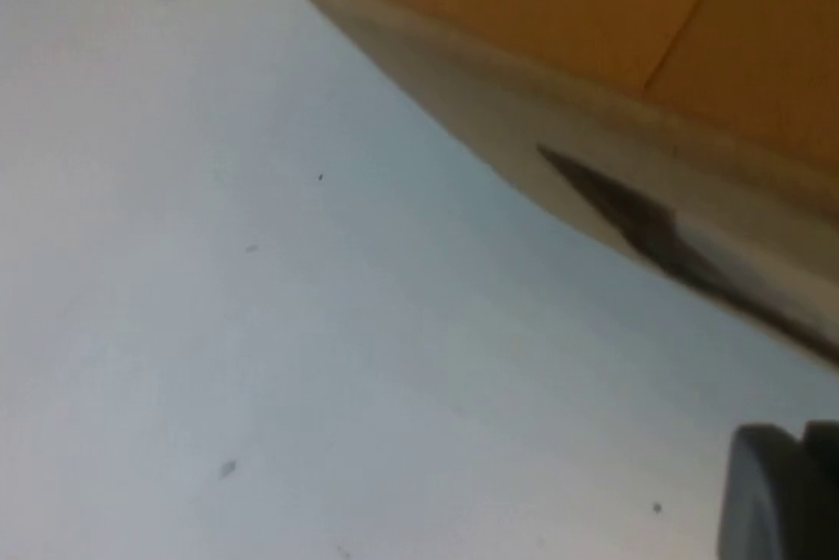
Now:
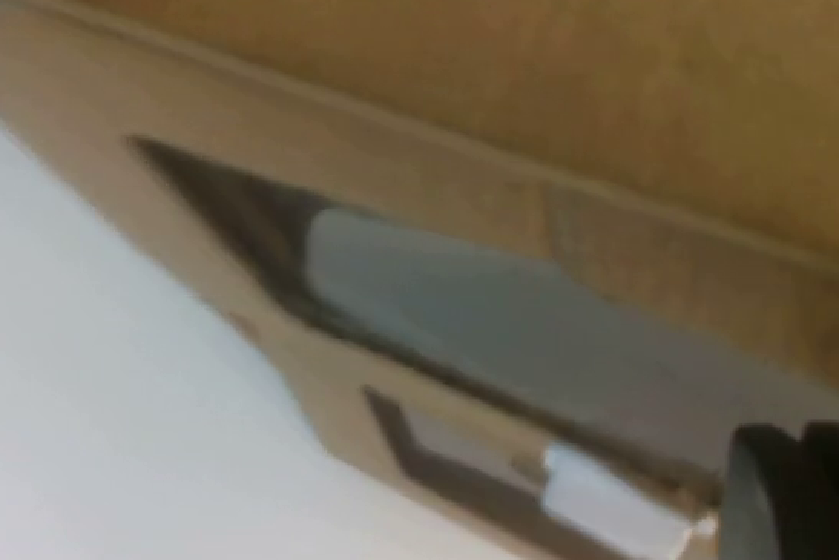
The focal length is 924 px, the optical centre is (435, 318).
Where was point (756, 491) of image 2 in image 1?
on the gripper
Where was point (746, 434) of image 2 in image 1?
on the gripper
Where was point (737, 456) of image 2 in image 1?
on the gripper
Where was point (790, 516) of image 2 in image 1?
on the gripper
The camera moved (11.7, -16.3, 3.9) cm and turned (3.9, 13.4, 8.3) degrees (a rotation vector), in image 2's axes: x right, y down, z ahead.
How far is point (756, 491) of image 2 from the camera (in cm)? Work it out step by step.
Match in image 1: it moves with the camera, so can't triangulate
Depth ≈ 10.2 cm
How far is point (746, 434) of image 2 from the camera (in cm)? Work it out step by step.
Match in image 1: it moves with the camera, so can't triangulate
Depth ≈ 11.3 cm
